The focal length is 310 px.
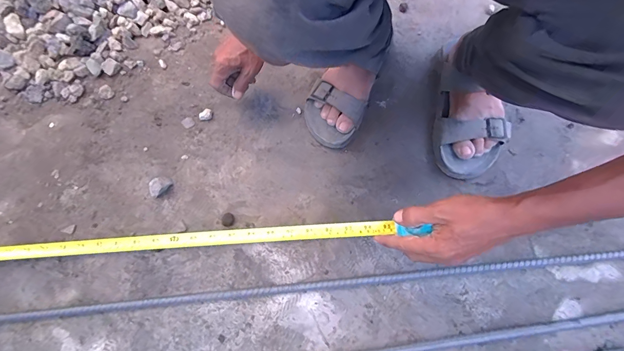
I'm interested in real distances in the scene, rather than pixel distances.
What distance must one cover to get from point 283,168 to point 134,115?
1.038 feet

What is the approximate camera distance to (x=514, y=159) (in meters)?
0.550

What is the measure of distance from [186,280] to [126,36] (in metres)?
0.540

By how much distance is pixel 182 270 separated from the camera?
19.61 inches

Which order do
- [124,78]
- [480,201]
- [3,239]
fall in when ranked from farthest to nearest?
[124,78]
[3,239]
[480,201]

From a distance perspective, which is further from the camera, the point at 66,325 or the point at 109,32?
the point at 109,32

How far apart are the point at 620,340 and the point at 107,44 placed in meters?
1.038

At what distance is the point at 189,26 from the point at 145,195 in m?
0.387

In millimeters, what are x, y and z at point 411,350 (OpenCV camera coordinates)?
(142, 249, 441)

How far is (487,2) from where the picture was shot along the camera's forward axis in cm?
67.3

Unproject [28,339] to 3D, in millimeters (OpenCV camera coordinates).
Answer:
(-424, 246, 464)

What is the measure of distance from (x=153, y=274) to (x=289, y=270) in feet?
0.716

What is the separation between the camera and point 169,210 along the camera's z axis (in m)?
0.533

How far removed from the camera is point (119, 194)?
54.6 cm

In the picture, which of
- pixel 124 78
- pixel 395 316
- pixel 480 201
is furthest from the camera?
pixel 124 78

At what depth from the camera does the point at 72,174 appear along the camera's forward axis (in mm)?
558

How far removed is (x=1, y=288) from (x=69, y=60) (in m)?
0.440

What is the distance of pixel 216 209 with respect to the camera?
21.02 inches

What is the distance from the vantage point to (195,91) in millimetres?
622

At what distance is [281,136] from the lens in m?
0.582

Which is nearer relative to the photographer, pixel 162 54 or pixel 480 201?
pixel 480 201

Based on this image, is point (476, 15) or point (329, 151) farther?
point (476, 15)

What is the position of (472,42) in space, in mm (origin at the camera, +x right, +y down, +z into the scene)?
(237, -196, 457)
